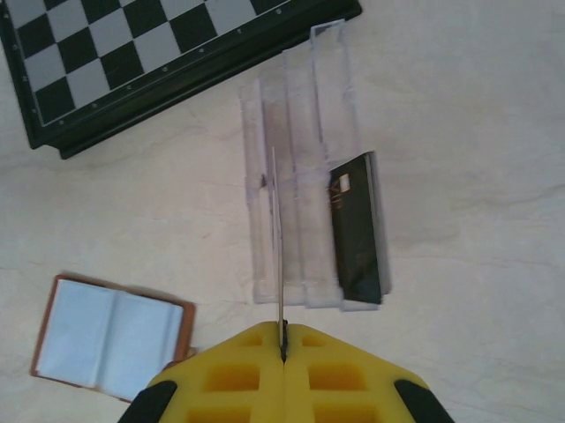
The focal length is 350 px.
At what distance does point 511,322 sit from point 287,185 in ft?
0.74

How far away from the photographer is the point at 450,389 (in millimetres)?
289

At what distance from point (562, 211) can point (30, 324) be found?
20.65 inches

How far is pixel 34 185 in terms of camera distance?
15.24 inches

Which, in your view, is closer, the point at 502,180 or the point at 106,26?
the point at 502,180

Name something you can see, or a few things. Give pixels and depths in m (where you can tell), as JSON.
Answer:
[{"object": "thin card", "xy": [279, 247]}, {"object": "dark card", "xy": [357, 225], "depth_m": 0.213}, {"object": "clear box", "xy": [300, 97]}]

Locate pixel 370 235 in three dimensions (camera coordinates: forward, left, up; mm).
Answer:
(201, -53, -13)

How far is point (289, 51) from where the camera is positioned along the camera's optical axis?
347mm

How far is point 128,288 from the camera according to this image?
1.154 ft

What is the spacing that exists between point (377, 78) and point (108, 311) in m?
0.35

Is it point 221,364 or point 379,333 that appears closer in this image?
point 221,364

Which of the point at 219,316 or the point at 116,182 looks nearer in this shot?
the point at 219,316

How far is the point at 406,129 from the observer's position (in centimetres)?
32.0

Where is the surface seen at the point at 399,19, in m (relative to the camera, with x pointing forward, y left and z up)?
(0.334, -0.118, 0.188)

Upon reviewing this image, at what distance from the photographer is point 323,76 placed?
0.34 meters

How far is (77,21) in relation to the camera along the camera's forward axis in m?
0.35

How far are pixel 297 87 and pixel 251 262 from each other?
0.18 meters

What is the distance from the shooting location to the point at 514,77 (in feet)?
1.01
